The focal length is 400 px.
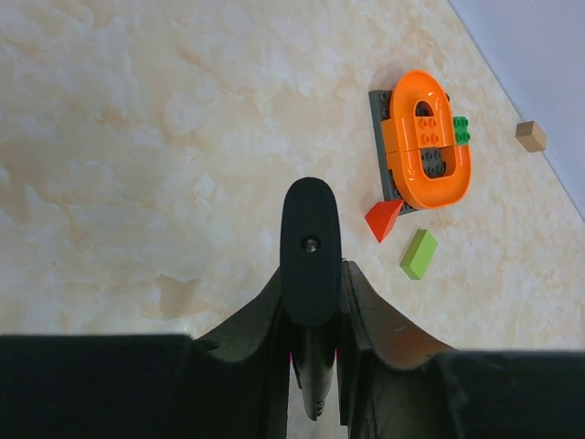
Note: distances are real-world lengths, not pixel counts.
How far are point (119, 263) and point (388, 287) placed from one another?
10.06 inches

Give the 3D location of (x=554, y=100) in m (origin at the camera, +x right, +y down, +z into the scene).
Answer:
(0.395, -0.180, 0.565)

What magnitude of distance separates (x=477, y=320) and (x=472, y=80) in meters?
0.317

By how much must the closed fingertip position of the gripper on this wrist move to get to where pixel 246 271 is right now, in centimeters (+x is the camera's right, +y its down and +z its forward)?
(-4.5, 2.0, 15.8)

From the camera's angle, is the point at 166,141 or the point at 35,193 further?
the point at 166,141

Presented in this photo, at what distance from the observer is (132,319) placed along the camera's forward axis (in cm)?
25.9

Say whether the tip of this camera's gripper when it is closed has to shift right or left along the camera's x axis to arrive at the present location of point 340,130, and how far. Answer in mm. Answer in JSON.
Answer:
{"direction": "right", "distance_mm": 35}

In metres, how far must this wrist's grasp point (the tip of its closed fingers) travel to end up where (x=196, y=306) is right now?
0.161

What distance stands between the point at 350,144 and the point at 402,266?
0.138m

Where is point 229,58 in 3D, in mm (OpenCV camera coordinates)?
(-47, -123, 305)

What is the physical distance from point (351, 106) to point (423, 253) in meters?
0.171

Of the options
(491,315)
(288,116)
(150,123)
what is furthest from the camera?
(491,315)

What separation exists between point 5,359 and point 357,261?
0.352 metres

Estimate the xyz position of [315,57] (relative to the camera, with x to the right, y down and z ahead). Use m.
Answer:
(0.021, -0.146, 0.354)

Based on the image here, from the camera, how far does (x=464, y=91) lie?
498mm

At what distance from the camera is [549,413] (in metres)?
0.030

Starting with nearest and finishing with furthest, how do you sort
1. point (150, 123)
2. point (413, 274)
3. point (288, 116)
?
point (150, 123) → point (288, 116) → point (413, 274)

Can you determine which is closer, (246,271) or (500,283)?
(246,271)

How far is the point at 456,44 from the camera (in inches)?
19.31

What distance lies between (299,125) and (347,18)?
5.10 inches

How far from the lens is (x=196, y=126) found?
287mm

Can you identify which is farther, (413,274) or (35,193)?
(413,274)

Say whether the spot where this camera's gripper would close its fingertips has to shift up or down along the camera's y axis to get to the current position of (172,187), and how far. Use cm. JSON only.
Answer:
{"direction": "up", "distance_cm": 4.1}

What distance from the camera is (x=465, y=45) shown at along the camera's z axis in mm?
505

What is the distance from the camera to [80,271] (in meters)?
0.243

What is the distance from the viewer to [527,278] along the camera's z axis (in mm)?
583

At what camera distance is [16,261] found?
22.6cm
